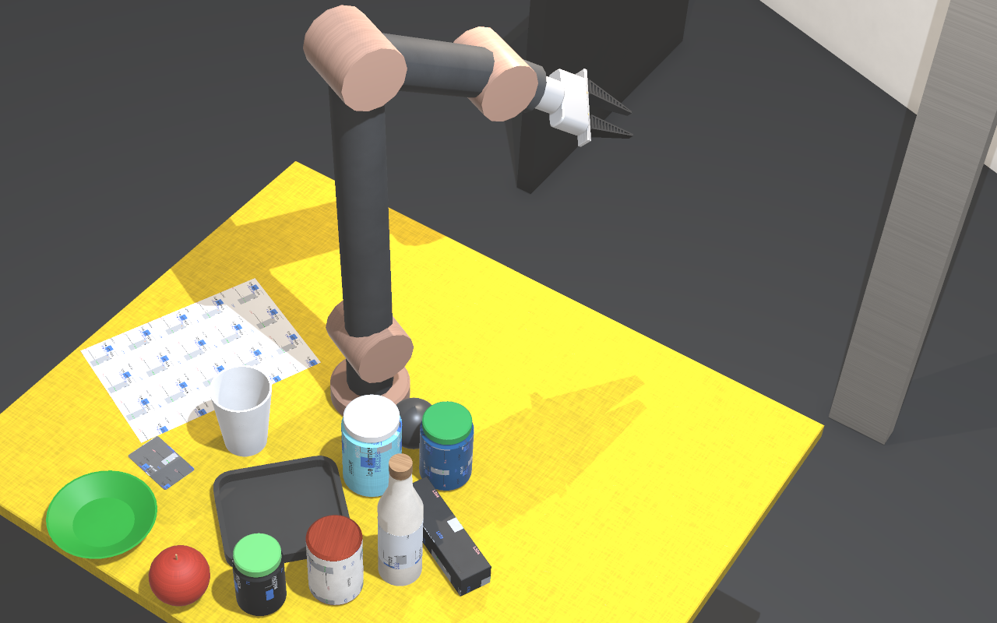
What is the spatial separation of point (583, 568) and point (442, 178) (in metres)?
2.005

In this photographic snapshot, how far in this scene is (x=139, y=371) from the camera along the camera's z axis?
8.245ft

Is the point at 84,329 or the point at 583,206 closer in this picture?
the point at 84,329

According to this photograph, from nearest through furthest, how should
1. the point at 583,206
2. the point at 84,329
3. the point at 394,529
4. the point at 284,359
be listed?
the point at 394,529 < the point at 284,359 < the point at 84,329 < the point at 583,206

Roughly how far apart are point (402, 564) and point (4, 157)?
2.322 meters

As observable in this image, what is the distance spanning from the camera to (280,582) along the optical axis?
2.194 meters

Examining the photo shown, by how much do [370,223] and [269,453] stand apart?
16.57 inches

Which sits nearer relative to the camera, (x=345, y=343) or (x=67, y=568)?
(x=345, y=343)

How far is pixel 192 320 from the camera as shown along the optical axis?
2590 millimetres

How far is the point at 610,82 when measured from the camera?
14.005 feet

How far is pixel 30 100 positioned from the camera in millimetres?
4307

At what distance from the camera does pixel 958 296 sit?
13.022ft

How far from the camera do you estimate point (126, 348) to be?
2.544 m

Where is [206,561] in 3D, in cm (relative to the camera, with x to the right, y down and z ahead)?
(-38.8, 33.2, 223.1)

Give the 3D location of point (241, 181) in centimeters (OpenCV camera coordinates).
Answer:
(-63.3, -32.2, 413.3)

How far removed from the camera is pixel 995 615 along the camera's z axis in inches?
131.98

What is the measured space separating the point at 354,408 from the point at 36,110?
2299 millimetres

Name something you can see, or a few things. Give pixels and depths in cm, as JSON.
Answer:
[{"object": "jar", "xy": [369, 443], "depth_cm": 228.6}]
